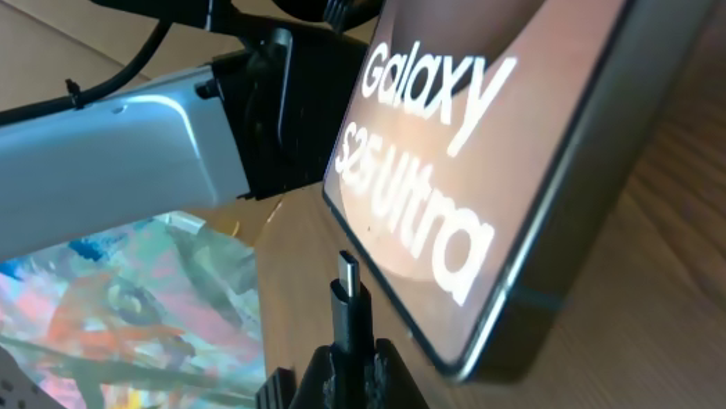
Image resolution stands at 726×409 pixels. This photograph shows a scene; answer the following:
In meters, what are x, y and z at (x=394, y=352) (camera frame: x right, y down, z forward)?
(0.006, 0.029, 0.087)

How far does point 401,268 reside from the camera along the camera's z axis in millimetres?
66

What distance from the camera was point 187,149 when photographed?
7.46 inches

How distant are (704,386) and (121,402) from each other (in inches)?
46.45

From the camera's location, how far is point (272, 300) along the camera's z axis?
70.6 centimetres

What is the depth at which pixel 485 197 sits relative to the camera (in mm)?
52

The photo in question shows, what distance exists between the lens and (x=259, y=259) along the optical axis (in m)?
0.82

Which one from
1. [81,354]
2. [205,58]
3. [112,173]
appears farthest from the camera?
[81,354]

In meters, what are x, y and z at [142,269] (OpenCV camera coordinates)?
(-0.439, 0.129, 0.868)

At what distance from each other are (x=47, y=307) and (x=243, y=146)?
35.94 inches

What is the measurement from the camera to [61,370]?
0.95 m

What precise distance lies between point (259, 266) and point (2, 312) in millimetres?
535

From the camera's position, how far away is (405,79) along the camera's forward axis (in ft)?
0.27

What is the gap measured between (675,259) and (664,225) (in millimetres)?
24

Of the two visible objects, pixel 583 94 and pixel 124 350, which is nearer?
pixel 583 94

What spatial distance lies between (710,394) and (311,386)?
260mm

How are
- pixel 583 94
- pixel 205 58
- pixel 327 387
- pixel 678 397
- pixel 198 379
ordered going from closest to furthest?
1. pixel 583 94
2. pixel 327 387
3. pixel 678 397
4. pixel 205 58
5. pixel 198 379

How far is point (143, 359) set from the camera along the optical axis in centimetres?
99.4

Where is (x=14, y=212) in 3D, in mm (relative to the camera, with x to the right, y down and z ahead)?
(-144, 3, 178)

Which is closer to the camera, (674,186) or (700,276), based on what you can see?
(700,276)

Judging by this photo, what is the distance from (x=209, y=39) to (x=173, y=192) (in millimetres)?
559

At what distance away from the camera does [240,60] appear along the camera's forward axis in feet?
0.65
